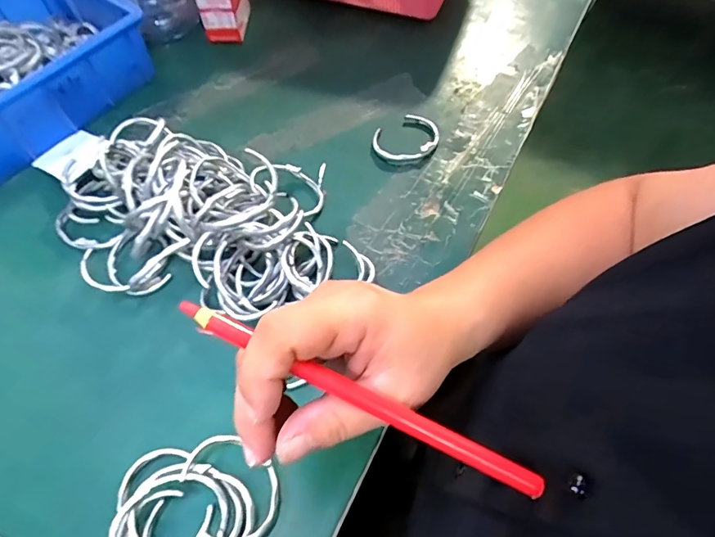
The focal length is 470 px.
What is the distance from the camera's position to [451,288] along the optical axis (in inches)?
10.43

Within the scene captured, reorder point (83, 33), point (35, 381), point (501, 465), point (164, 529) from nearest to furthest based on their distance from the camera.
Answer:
1. point (501, 465)
2. point (164, 529)
3. point (35, 381)
4. point (83, 33)

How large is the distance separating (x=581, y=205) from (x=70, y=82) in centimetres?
45.5

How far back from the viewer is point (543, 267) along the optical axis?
11.28 inches

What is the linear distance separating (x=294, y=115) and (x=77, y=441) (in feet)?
1.11

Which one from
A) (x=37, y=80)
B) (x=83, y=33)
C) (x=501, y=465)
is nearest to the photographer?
(x=501, y=465)

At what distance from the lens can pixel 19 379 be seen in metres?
0.34

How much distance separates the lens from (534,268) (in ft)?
0.94

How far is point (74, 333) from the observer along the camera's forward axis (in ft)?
1.19

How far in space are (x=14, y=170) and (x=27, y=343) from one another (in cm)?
18.5

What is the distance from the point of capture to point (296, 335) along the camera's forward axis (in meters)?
0.18

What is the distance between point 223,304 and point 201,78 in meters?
0.29

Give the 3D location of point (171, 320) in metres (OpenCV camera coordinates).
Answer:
(-0.148, 0.041, 0.370)

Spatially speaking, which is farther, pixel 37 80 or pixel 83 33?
pixel 83 33

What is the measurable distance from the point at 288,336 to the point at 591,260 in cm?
20.6

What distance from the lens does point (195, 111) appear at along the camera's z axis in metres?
0.48

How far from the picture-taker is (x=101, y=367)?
1.155 feet

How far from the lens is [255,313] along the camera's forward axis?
0.34 m

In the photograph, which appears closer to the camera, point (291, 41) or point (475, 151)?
point (475, 151)

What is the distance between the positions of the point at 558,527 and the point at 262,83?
472mm

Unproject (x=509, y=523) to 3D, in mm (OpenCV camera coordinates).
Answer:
(64, 107, 197)

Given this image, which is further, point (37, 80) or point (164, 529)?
point (37, 80)

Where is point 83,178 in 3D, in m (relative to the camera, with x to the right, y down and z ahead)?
(-0.243, -0.080, 0.415)
